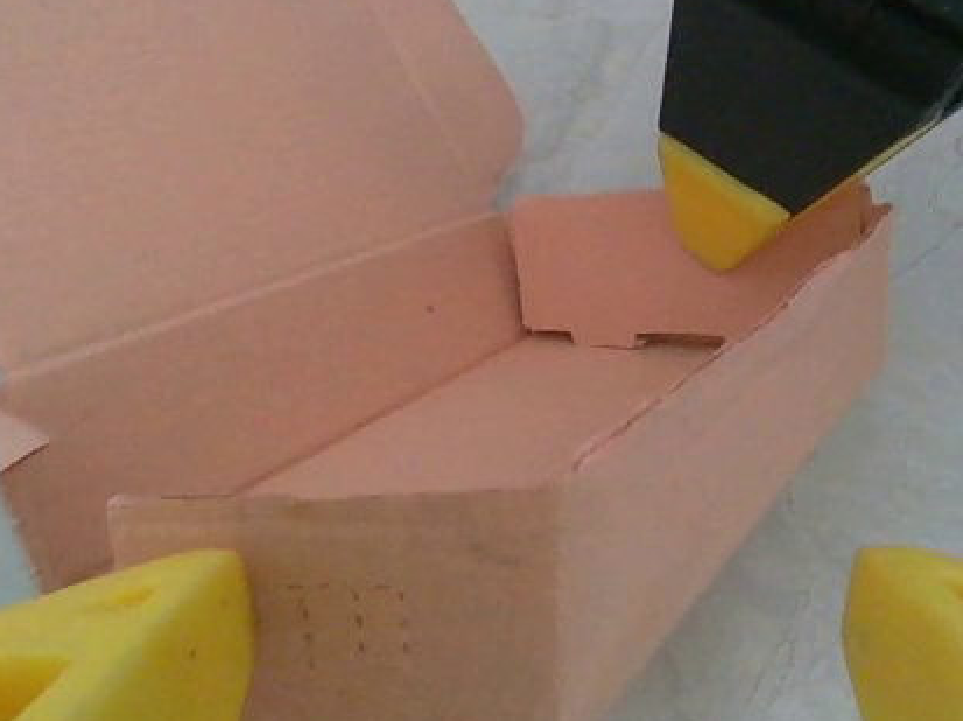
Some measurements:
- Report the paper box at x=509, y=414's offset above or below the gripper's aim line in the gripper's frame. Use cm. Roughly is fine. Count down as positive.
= 6
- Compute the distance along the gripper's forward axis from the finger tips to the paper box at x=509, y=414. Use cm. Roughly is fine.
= 11
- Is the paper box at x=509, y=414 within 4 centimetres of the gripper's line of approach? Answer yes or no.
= no
